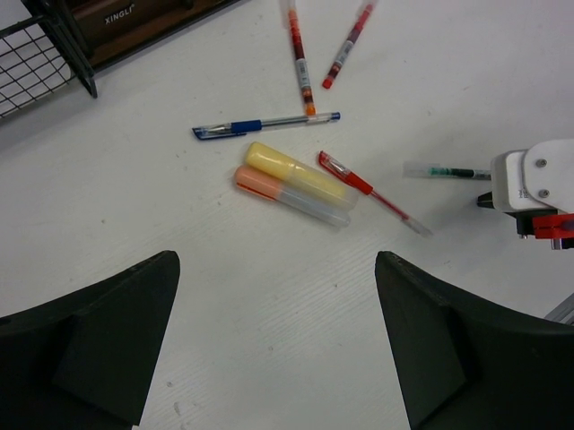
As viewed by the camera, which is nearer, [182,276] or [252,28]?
[182,276]

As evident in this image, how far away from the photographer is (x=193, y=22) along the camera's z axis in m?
0.34

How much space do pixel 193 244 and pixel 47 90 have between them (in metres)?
0.19

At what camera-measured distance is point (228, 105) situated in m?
0.34

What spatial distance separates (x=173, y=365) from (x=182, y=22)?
12.57 inches

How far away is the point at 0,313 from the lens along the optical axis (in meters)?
0.28

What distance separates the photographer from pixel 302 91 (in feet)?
1.17

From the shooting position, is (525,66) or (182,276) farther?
(525,66)

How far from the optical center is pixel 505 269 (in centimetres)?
39.1

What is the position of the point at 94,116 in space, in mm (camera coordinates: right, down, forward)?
(-177, -93, 315)

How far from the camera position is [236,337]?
0.32m

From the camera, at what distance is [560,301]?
0.40 m

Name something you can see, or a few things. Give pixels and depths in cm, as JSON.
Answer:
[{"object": "yellow highlighter", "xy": [296, 177], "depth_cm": 33.5}, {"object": "red pen", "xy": [363, 189], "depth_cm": 35.9}, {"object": "blue pen", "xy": [261, 124], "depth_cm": 34.3}]

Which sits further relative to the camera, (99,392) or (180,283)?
(180,283)

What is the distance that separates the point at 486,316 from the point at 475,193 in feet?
1.19

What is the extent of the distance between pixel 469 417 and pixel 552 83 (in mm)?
512

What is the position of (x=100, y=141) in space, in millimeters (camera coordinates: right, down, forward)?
(-171, -70, 314)

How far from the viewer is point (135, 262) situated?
309 mm
